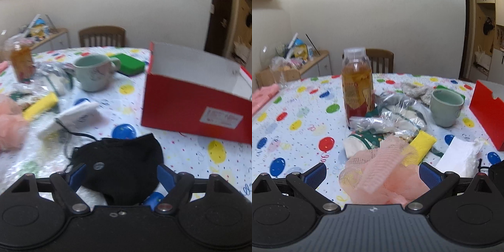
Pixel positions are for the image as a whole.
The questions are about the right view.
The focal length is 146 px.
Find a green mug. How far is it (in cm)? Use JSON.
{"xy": [446, 108], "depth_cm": 29.4}
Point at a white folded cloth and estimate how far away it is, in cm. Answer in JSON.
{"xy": [460, 155], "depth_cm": 25.7}
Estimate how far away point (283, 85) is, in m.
0.592
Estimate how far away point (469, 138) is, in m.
0.300
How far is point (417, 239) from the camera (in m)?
0.038
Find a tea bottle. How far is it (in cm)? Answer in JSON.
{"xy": [357, 85], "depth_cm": 26.8}
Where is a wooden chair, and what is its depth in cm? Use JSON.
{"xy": [381, 53], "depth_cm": 106.4}
